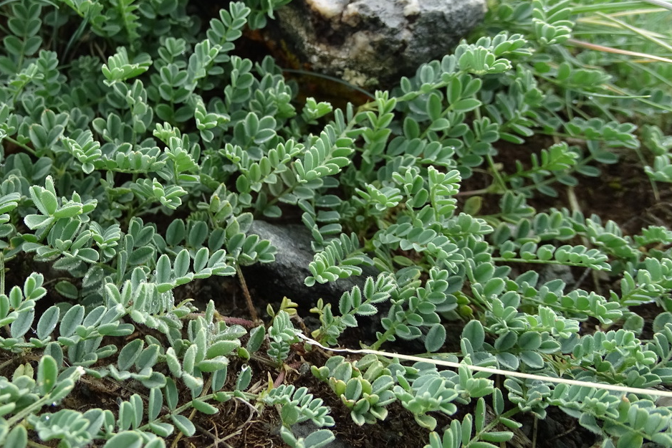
how far the small twig near (247, 295) from the dark volcanic rock near (291, 268) Approximately 1.9 centimeters.
Tell me the distance from the viewpoint to the small twig near (247, 295). Approximately 29.6 centimeters.
